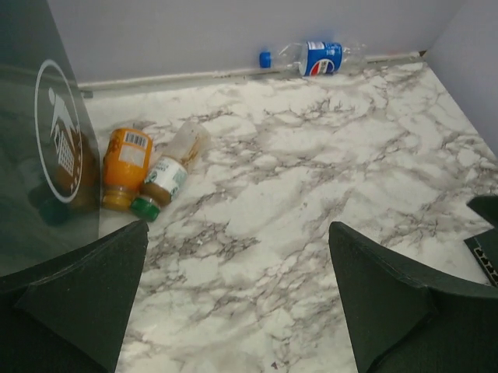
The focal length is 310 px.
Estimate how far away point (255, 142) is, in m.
0.556
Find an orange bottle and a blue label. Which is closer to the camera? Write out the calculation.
Orange bottle: at (127, 157), depth ≈ 43.7 cm
Blue label: at (324, 54), depth ≈ 62.0 cm
Comparison: 43.7 < 62.0
Closer: orange bottle
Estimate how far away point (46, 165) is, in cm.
24.5
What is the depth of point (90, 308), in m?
0.097
